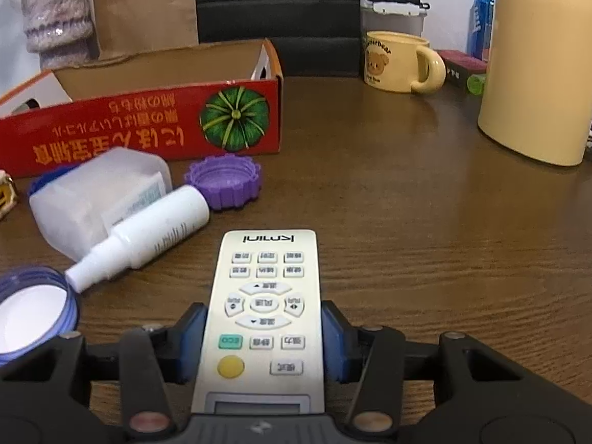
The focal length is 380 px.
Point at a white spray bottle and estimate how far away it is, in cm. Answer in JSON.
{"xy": [144, 235], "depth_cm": 21.4}
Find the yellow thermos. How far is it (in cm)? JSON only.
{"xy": [553, 46], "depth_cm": 25.6}
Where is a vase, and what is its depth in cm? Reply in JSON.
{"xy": [57, 10], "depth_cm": 51.6}
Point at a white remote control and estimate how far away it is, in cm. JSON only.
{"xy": [267, 276], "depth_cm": 15.2}
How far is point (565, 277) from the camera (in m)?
0.192
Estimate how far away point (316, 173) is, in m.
0.309
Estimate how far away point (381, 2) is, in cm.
49.7
